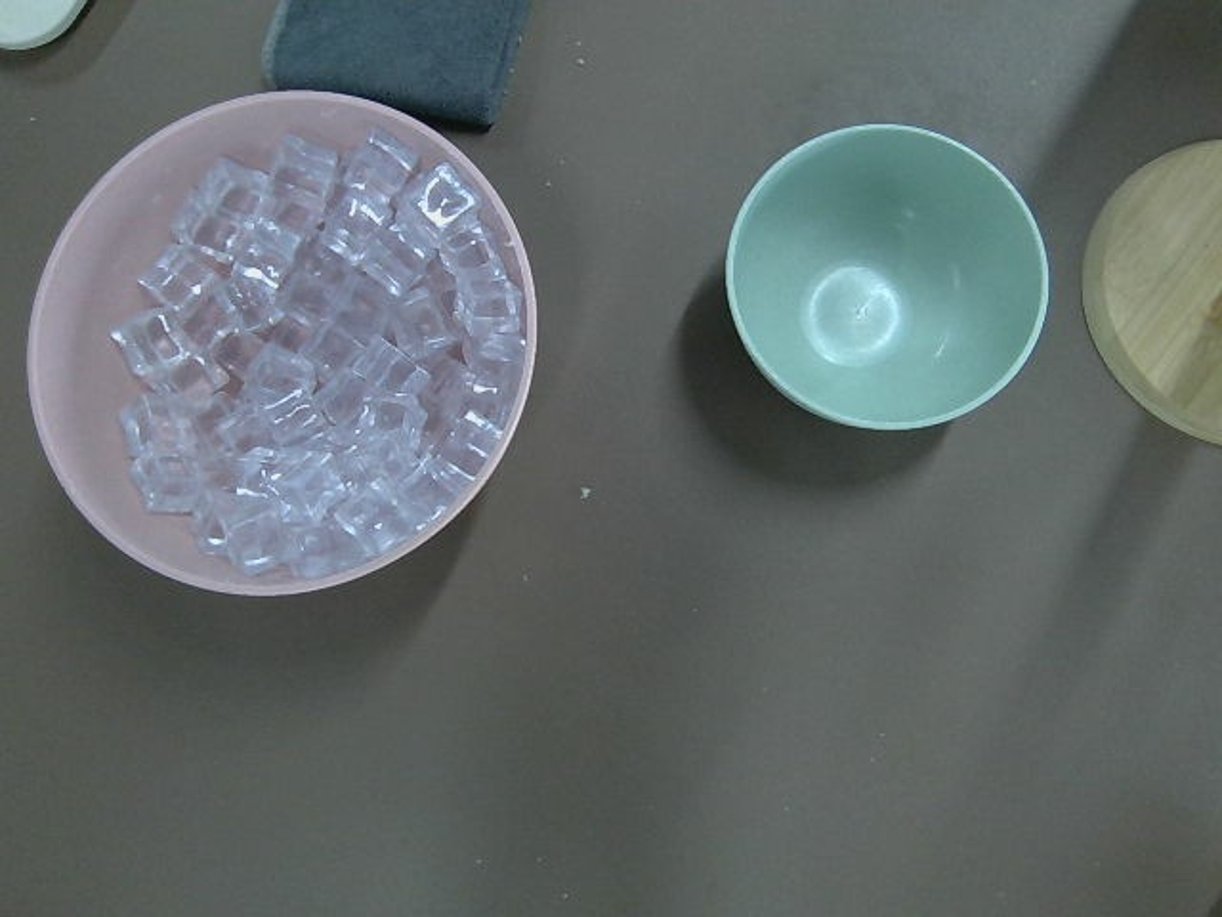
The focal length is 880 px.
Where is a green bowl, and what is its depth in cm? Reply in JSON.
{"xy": [888, 262], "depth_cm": 41.6}
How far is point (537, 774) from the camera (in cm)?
39.8
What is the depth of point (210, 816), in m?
0.401
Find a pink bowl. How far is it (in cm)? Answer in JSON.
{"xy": [117, 230], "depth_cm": 35.9}
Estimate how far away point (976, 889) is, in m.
0.383
